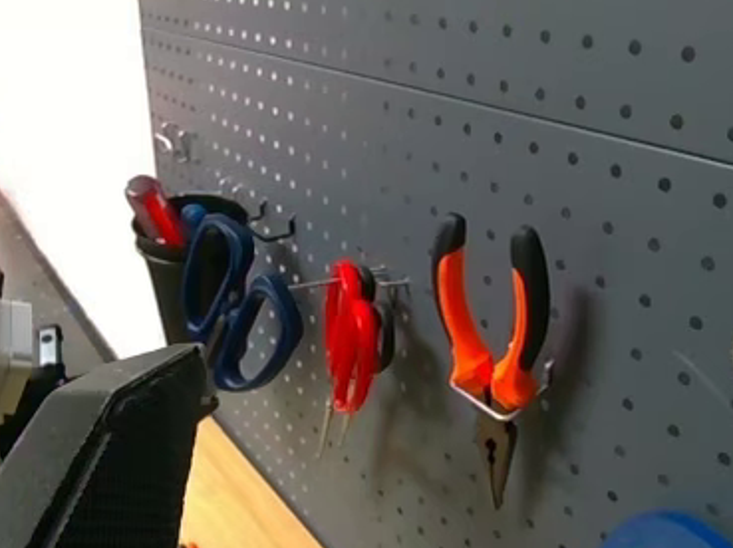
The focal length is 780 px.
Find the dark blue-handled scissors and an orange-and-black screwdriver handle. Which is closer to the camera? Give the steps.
Dark blue-handled scissors: pixel (225, 324), depth: about 52.1 cm
Orange-and-black screwdriver handle: pixel (513, 386), depth: about 33.9 cm
Comparison: 33.9 < 52.1
Answer: orange-and-black screwdriver handle
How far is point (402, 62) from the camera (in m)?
0.39
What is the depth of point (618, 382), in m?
0.32
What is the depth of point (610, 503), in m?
0.34
